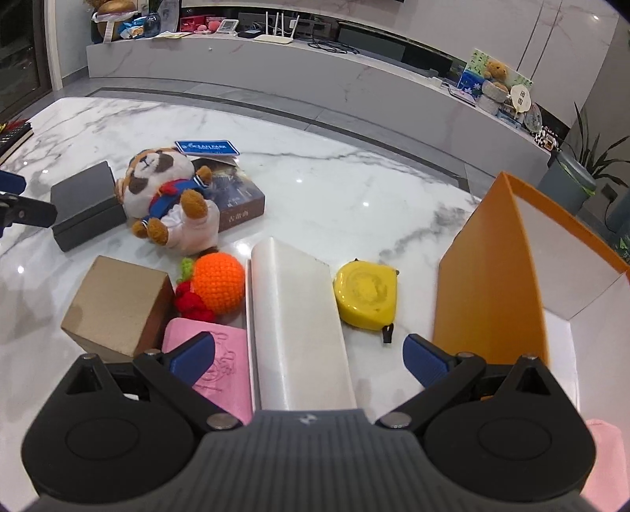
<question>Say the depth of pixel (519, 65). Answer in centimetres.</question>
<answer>Roughly 96.7 centimetres</answer>
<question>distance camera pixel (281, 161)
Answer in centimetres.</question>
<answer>Roughly 31.6 centimetres</answer>
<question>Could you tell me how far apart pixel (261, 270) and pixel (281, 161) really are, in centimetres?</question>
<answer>Roughly 18.7 centimetres</answer>
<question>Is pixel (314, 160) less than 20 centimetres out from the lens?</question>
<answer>No</answer>
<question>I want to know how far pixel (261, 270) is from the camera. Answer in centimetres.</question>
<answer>Roughly 17.2 centimetres</answer>
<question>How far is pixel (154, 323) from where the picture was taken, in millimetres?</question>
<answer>Roughly 149 millimetres</answer>
